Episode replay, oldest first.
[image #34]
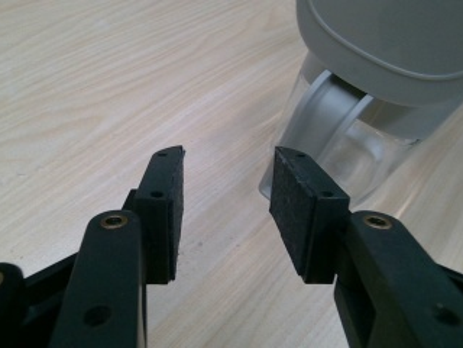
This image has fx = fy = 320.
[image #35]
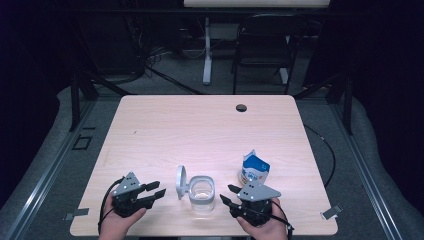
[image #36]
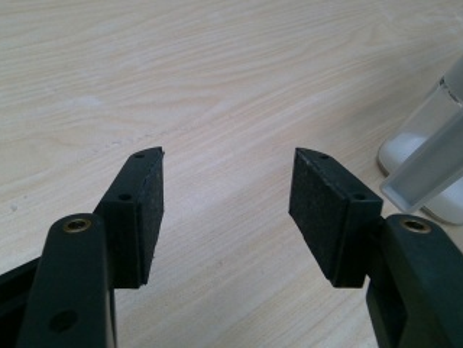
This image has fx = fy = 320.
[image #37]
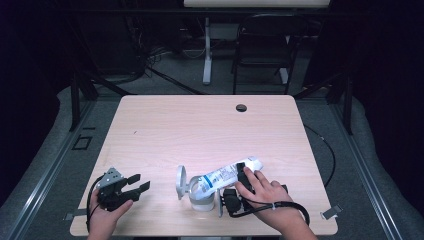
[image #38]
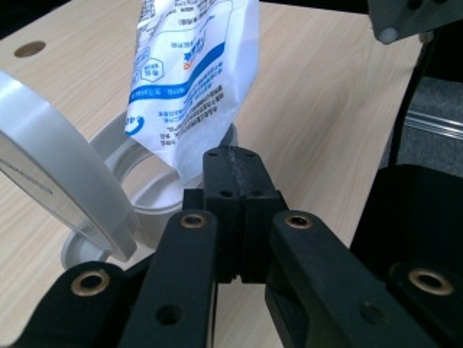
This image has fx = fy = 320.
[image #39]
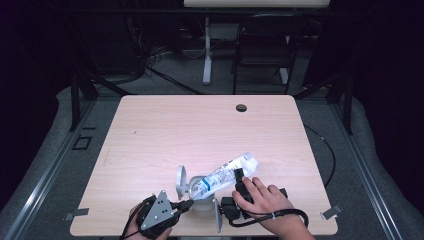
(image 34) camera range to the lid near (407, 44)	0.107 metres
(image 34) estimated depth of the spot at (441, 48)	0.104 metres
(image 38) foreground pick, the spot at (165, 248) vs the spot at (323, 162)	The spot at (165, 248)
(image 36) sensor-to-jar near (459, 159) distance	0.151 metres
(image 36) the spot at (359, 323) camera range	0.159 metres
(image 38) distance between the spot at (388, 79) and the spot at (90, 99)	0.343 metres
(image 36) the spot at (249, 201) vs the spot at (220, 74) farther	The spot at (220, 74)
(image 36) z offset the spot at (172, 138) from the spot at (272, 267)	0.038 metres
